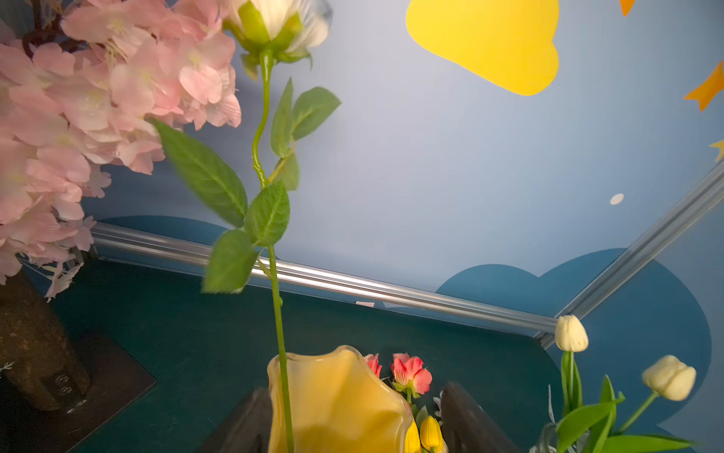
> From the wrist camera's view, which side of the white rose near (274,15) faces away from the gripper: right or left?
Left.
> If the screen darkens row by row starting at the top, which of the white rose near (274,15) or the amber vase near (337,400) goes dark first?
The white rose.
